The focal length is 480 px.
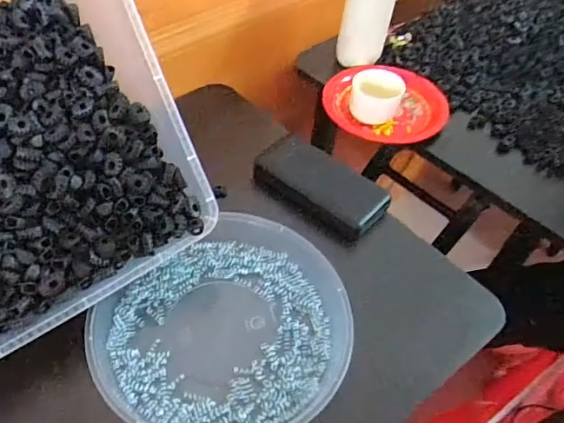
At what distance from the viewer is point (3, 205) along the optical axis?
39.8 centimetres

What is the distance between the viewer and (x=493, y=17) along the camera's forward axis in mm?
810

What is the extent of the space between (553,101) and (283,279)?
1.667 ft

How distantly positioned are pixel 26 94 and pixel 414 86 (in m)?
0.53

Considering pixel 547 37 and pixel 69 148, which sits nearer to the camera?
pixel 69 148

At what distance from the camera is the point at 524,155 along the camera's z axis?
0.67 metres

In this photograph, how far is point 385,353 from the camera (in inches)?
37.51

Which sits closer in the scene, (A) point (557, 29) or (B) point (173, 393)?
(B) point (173, 393)

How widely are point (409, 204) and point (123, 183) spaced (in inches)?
21.38

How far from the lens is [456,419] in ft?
2.84

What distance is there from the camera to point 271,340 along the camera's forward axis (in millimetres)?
456

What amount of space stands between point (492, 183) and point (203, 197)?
0.43 m

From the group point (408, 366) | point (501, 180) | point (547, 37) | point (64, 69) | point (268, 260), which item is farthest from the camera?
point (408, 366)

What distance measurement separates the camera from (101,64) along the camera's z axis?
0.45 m

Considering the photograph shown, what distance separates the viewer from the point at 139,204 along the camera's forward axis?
433 millimetres

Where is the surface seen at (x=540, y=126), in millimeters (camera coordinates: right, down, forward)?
(348, -115, 703)

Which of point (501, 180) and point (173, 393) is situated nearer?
point (173, 393)

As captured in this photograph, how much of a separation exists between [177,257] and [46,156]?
6.44 inches

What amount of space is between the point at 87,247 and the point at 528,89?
2.157 ft

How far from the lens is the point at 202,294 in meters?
0.48

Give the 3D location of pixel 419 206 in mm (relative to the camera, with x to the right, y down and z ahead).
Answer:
(223, -7, 826)

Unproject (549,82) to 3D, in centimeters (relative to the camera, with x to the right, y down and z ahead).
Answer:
(38.7, -18.6, 75.8)

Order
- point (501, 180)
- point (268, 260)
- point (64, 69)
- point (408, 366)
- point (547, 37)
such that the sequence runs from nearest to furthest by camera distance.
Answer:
point (64, 69), point (268, 260), point (501, 180), point (547, 37), point (408, 366)
